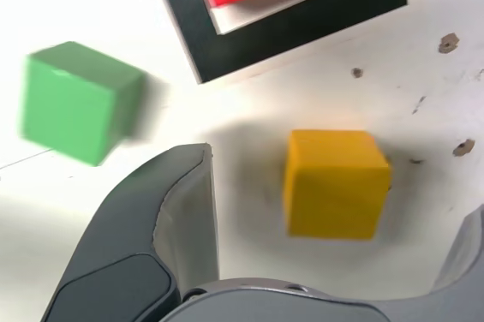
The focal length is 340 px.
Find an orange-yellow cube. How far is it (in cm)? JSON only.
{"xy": [337, 184], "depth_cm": 13.9}
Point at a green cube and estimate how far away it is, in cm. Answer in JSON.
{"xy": [76, 99], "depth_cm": 14.0}
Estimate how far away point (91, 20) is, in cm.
16.1
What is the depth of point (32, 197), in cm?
22.5
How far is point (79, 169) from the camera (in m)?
0.208
